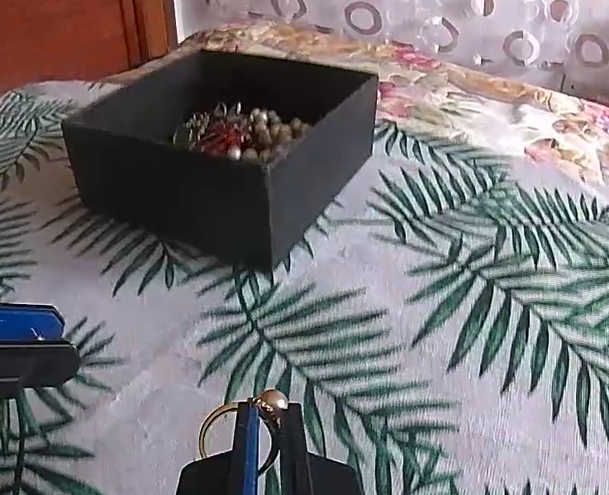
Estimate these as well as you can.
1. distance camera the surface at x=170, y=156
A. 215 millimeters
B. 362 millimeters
A
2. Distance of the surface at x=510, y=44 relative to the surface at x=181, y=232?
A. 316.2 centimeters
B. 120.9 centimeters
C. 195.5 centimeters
C
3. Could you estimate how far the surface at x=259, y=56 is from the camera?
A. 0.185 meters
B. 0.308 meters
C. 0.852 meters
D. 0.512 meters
B
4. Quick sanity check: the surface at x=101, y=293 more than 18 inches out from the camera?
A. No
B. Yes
A
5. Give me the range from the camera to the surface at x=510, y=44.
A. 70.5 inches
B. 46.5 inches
A
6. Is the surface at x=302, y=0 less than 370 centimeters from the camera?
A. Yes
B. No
A
